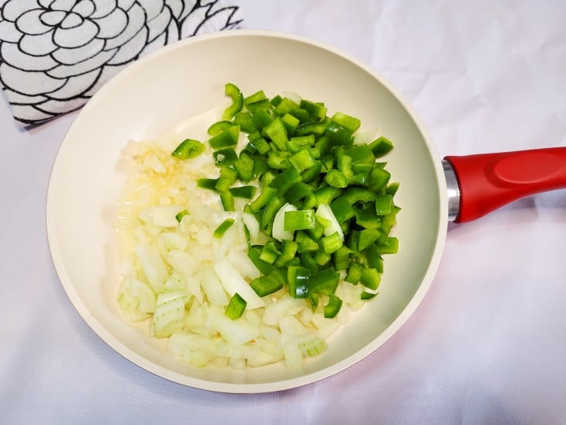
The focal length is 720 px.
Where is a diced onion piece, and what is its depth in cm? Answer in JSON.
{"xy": [236, 284], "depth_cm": 36.7}
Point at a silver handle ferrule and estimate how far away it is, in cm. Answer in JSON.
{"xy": [451, 190], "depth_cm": 37.7}
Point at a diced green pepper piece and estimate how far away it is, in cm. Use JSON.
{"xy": [235, 101], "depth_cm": 42.5}
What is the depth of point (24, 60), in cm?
43.0
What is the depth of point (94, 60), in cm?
43.4
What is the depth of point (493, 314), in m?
0.399
